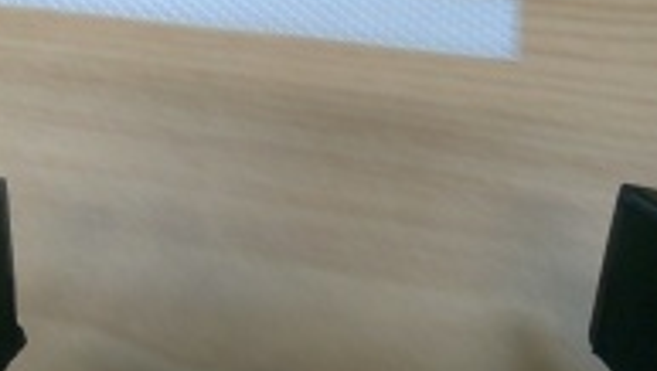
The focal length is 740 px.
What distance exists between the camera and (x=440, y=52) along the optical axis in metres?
0.139

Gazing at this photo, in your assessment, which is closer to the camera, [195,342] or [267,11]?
[195,342]

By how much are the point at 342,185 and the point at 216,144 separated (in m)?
0.023

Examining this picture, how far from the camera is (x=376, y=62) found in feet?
0.453

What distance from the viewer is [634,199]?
0.296 feet

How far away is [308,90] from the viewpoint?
13.6 cm

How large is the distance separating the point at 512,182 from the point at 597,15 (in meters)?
0.039

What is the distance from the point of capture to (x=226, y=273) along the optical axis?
0.120 metres

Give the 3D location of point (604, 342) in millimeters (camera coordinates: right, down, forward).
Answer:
(38, 22, 110)

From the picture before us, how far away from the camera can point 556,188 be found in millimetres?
128

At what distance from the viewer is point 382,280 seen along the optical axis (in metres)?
0.120

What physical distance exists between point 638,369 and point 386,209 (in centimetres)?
4.7

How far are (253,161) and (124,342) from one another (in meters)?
0.038

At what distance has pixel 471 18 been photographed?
0.143 m

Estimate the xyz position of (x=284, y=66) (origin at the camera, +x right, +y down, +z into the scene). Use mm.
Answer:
(-9, -22, 138)

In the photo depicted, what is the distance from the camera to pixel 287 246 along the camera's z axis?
0.122 metres

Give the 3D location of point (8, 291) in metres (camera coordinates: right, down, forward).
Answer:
(-0.039, 0.013, 0.087)

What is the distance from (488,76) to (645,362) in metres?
0.063

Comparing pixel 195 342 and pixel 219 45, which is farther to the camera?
pixel 219 45
